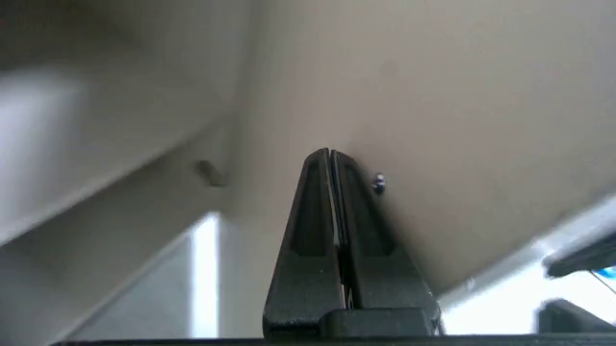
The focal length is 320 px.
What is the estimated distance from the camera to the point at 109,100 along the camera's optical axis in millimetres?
441

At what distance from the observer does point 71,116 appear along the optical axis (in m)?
0.40

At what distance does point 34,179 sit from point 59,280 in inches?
11.06

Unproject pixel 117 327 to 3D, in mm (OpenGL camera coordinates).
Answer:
(-363, -287, -591)

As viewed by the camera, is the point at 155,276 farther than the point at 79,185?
Yes

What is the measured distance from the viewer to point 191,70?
0.51 meters

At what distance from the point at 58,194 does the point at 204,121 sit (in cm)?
21.3

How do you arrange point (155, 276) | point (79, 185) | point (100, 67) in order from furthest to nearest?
point (155, 276) > point (100, 67) > point (79, 185)

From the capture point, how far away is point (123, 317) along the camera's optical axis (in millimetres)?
603

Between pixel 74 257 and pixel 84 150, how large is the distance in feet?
0.91

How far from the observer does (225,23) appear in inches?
16.53

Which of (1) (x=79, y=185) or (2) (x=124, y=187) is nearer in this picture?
(1) (x=79, y=185)

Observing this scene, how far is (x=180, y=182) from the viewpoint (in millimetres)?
685

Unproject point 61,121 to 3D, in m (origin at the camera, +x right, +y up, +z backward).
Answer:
(-0.312, 0.070, -0.391)

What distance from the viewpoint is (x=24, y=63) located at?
1.437ft

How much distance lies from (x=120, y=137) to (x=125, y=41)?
238 millimetres

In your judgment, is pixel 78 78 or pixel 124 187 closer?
pixel 78 78

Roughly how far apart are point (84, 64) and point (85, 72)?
0.02 m

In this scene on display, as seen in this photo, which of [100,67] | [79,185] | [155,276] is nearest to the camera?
[79,185]

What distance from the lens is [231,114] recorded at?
50.4 cm

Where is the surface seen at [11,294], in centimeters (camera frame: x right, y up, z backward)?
(-46.0, -18.2, -48.0)

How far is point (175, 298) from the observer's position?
26.30 inches

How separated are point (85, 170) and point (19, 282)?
0.30 meters
